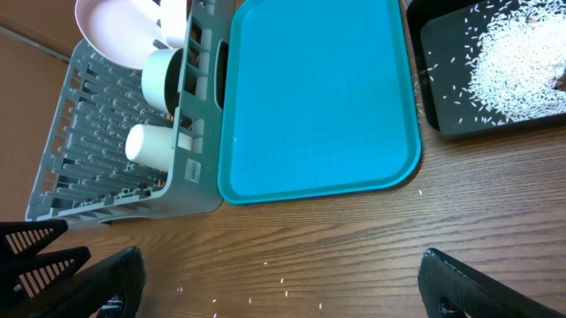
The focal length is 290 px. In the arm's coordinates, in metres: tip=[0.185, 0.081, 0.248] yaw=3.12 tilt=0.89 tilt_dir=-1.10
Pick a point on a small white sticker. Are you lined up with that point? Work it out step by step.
Small white sticker: pixel (193, 166)
Spot straight below the gripper: (404, 258)
Offset right in the picture: about -0.269 m
Offset up in the picture: about 0.127 m
Picture right, in the arm's axes = (cos(yaw), sin(yaw)) = (cos(3.12), sin(3.12)) = (-1.000, 0.022)
Picture up, in the arm's axes = (-sin(yaw), cos(yaw)) = (-0.022, -1.000)
Move = offset right * picture right + offset up * picture up = -0.269 * (-1.000, 0.022) + 0.127 * (-0.022, -1.000) = (0.266, -0.133) m
New position = tip + move = (0.185, 0.081) + (0.266, -0.133) = (0.451, -0.052) m
Distance to move = sqrt(0.266^2 + (-0.133)^2) = 0.297 m
Lined up (within 0.02 m)? 0.297 >= 0.02, so no
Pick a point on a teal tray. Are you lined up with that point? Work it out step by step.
Teal tray: pixel (321, 140)
Spot straight below the gripper: (404, 258)
Offset right in the picture: about -0.089 m
Offset up in the picture: about 0.156 m
Picture right, in the arm's axes = (cos(yaw), sin(yaw)) = (cos(3.12), sin(3.12)) = (-1.000, 0.022)
Picture up, in the arm's axes = (-sin(yaw), cos(yaw)) = (-0.022, -1.000)
Move = offset right * picture right + offset up * picture up = -0.089 * (-1.000, 0.022) + 0.156 * (-0.022, -1.000) = (0.086, -0.158) m
New position = tip + move = (0.185, 0.081) + (0.086, -0.158) = (0.271, -0.077) m
Distance to move = sqrt(0.086^2 + (-0.158)^2) = 0.180 m
Lined up (within 0.02 m)? 0.180 >= 0.02, so no
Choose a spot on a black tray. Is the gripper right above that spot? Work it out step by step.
Black tray: pixel (439, 26)
Spot straight below the gripper: (404, 258)
Offset right in the picture: about 0.076 m
Offset up in the picture: about 0.274 m
Picture right, in the arm's axes = (cos(yaw), sin(yaw)) = (cos(3.12), sin(3.12)) = (-1.000, 0.022)
Picture up, in the arm's axes = (-sin(yaw), cos(yaw)) = (-0.022, -1.000)
Move = offset right * picture right + offset up * picture up = 0.076 * (-1.000, 0.022) + 0.274 * (-0.022, -1.000) = (-0.082, -0.272) m
New position = tip + move = (0.185, 0.081) + (-0.082, -0.272) = (0.103, -0.191) m
Distance to move = sqrt((-0.082)^2 + (-0.272)^2) = 0.284 m
Lined up (within 0.02 m)? 0.284 >= 0.02, so no
